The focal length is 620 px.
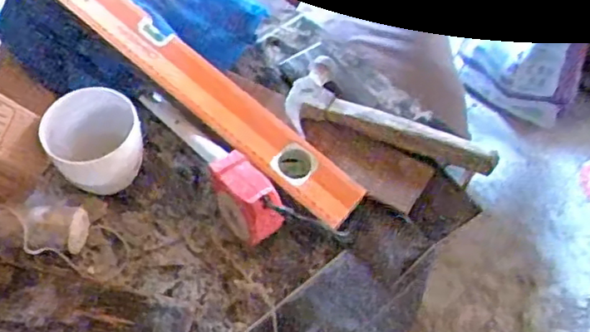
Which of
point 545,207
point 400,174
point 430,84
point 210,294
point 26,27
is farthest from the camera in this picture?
point 545,207

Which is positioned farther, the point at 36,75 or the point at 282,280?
the point at 36,75

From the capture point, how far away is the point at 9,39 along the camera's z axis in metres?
0.750

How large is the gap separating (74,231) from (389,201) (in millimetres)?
319

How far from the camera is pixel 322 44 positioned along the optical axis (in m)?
0.802

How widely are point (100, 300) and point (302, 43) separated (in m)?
0.417

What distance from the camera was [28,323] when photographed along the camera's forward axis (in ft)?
1.861

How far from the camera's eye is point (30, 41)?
0.742 metres

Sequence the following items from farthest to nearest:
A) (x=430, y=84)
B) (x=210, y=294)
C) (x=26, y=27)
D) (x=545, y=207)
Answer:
(x=545, y=207) → (x=430, y=84) → (x=26, y=27) → (x=210, y=294)

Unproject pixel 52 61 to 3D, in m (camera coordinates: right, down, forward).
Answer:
(-0.290, -0.125, 0.739)

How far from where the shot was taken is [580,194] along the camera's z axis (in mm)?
1637

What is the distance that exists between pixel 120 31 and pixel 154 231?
0.232m

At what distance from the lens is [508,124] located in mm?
1781

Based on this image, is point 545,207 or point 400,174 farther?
point 545,207

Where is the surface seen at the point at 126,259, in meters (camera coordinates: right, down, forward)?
(-0.173, 0.096, 0.635)

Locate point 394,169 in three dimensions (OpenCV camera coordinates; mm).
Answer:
(108, 4, 672)

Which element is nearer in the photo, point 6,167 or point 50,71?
point 6,167

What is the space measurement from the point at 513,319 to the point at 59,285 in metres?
1.162

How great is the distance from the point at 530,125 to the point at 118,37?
141.5cm

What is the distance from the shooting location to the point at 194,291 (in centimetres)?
60.8

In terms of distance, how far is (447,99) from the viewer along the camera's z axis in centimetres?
133.5

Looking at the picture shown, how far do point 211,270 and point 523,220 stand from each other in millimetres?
1248

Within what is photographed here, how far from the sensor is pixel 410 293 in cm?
97.6
